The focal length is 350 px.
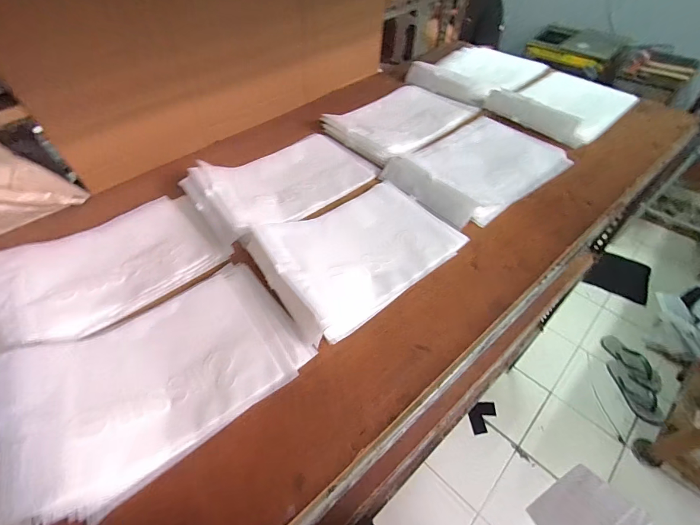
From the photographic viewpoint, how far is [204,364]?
15.69 inches

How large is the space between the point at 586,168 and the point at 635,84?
5.134 ft

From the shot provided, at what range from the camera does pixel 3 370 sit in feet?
1.137

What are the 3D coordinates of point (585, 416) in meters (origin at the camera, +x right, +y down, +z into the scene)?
(1.004, 0.656, 1.506)

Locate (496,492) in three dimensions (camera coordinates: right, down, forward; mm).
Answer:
(565, 886, 1362)

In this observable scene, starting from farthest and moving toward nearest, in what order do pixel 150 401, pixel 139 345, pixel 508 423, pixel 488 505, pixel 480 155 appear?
pixel 508 423
pixel 488 505
pixel 480 155
pixel 139 345
pixel 150 401

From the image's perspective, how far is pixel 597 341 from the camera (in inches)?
67.45

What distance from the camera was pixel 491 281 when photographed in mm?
466

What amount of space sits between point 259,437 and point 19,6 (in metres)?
0.609

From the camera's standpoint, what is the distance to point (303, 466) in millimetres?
336

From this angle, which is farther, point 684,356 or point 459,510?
point 684,356

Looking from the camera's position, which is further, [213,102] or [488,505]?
[488,505]

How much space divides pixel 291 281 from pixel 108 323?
234 mm

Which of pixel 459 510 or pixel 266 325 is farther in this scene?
pixel 459 510

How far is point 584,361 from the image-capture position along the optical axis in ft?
5.448

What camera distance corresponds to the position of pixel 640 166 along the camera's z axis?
0.596 m

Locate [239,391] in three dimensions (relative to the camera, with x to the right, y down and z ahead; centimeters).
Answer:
(-11.7, 13.6, 37.4)

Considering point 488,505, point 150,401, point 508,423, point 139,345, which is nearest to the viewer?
point 150,401

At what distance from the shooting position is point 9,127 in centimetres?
48.4

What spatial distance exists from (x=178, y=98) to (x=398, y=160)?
396mm

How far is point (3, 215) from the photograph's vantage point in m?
0.528

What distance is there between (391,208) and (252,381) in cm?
31.5

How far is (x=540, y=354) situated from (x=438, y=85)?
4.553ft
